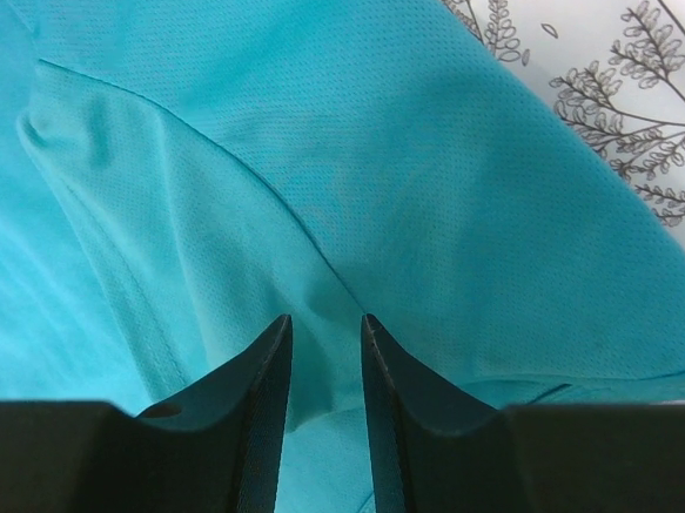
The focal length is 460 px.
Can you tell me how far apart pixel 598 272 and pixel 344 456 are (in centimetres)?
12.1

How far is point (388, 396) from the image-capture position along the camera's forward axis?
83 mm

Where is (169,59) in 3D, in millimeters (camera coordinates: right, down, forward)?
(-56, -64, 147)

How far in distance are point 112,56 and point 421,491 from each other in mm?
160

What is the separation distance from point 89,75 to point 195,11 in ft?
0.150

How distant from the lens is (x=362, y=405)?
17.1cm

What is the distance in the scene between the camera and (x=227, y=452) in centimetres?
5.8

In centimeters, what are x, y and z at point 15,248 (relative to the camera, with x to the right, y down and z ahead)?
(-16.3, -0.4, 22.3)

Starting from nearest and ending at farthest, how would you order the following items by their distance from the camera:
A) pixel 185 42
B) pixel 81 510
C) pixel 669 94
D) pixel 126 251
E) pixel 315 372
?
pixel 81 510 < pixel 669 94 < pixel 185 42 < pixel 315 372 < pixel 126 251

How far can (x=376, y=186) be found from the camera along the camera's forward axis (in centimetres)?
14.2

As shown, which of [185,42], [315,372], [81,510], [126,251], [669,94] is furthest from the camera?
[126,251]

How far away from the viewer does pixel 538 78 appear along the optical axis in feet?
0.406

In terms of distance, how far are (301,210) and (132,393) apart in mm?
148

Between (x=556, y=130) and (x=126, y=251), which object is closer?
(x=556, y=130)

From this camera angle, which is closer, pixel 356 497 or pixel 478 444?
pixel 478 444

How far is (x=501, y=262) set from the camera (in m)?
0.136

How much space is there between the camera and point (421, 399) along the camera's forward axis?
0.081m

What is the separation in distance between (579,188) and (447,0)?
6.1 centimetres

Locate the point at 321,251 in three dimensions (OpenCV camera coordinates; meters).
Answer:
(-0.007, -0.002, 0.157)

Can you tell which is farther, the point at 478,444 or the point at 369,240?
the point at 369,240

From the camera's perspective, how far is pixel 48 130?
169 mm

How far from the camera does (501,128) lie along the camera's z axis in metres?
0.123

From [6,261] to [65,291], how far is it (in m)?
0.039
